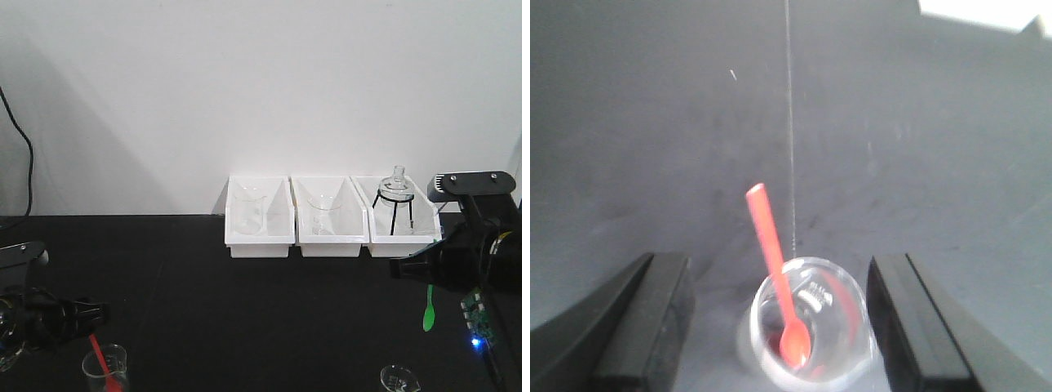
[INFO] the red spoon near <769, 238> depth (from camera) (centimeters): 21.9
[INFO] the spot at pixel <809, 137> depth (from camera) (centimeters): 33.3
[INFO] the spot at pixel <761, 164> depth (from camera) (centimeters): 31.1
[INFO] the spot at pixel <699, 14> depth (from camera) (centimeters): 36.8
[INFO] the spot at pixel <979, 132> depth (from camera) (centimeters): 37.8
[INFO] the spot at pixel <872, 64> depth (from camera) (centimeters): 38.7
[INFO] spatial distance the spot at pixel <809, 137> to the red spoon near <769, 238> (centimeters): 13.5
